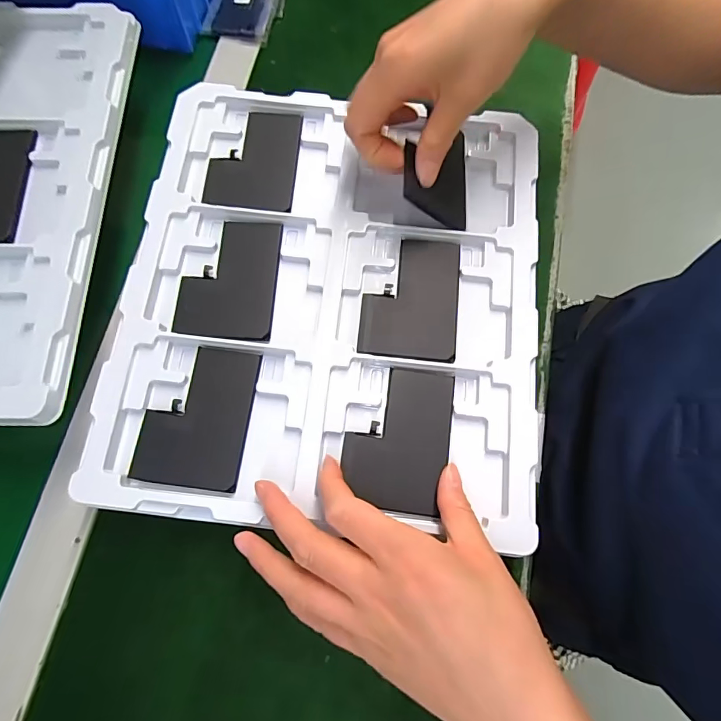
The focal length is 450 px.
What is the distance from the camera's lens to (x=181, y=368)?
29.6 cm

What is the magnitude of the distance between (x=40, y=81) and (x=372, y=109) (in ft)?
0.850

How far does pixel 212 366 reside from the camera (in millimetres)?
299

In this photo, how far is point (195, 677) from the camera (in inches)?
10.97

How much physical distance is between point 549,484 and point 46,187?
0.399 meters

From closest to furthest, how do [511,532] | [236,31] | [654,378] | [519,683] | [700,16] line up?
[519,683]
[654,378]
[511,532]
[700,16]
[236,31]

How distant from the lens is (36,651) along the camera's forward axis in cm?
28.1

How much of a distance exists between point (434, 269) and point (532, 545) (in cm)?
19.0

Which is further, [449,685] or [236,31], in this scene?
[236,31]

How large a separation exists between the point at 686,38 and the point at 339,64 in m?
0.276

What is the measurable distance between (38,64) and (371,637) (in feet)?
1.471

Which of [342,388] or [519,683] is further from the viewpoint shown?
[342,388]

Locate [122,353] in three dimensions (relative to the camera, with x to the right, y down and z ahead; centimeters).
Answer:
(-15.5, -0.4, 29.0)

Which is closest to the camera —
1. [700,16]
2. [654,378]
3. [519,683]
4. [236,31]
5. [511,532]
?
[519,683]

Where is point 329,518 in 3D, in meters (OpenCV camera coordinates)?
(-0.016, 0.083, 0.234)

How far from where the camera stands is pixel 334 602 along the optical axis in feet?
0.747

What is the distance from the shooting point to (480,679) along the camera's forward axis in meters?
0.199

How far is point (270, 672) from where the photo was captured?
0.278 meters

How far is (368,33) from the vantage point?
432mm

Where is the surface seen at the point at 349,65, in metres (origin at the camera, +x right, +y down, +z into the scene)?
(-0.011, -0.279, 0.422)

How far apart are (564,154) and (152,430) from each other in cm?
40.7

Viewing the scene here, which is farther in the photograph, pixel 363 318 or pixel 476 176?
pixel 476 176

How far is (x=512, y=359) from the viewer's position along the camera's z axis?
0.969 feet
